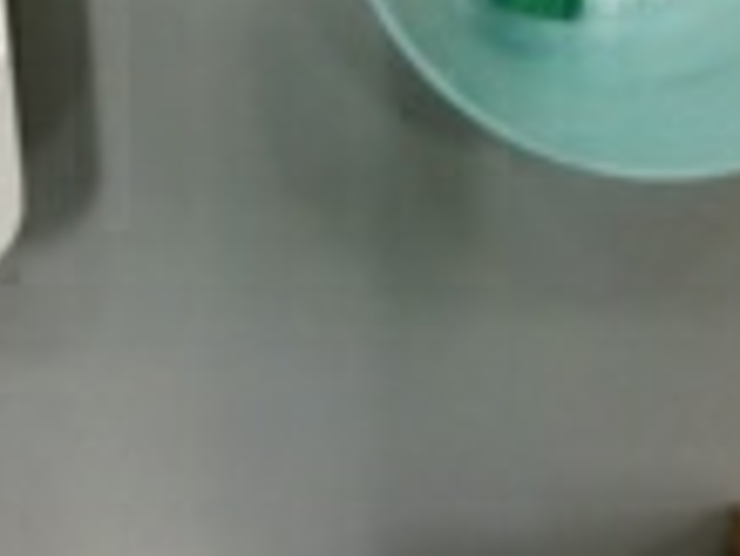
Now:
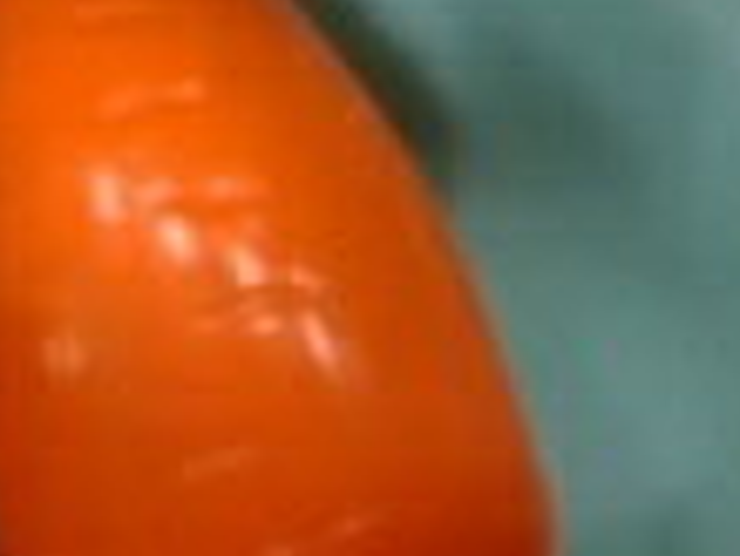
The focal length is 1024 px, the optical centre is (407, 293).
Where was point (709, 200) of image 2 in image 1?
out of view
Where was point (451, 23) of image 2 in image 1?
out of view
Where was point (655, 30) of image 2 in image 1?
out of view
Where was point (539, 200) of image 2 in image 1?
out of view
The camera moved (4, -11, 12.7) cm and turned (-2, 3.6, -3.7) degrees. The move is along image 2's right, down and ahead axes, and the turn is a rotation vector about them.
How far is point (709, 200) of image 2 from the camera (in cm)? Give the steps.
Same point in image 1: out of view, so can't triangulate
Depth ~ 8.1 cm
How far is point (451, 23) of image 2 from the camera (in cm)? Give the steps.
Same point in image 1: out of view, so can't triangulate
Depth ~ 7.6 cm
